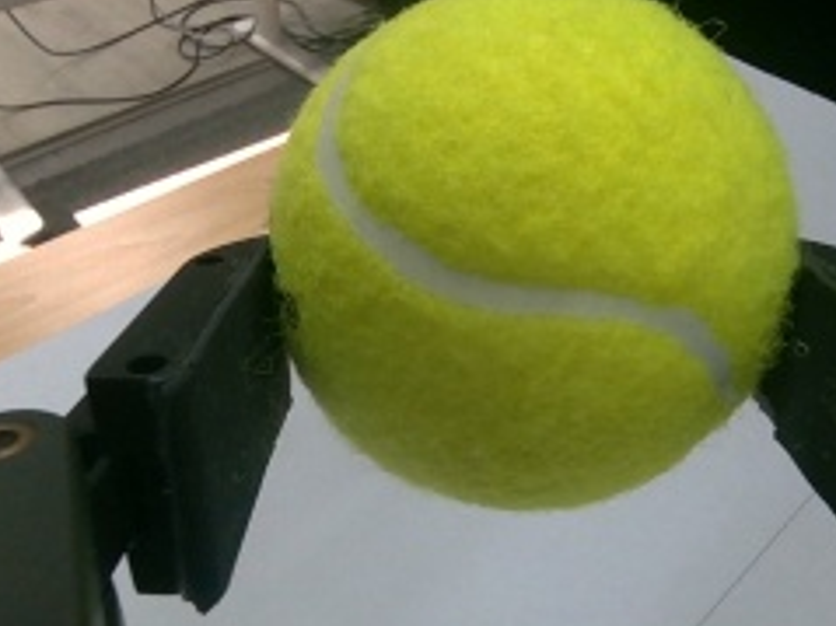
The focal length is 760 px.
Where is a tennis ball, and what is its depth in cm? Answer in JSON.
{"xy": [533, 250], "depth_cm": 6.5}
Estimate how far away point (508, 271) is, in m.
0.07
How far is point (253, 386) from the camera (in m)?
0.09
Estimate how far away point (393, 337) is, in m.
0.07
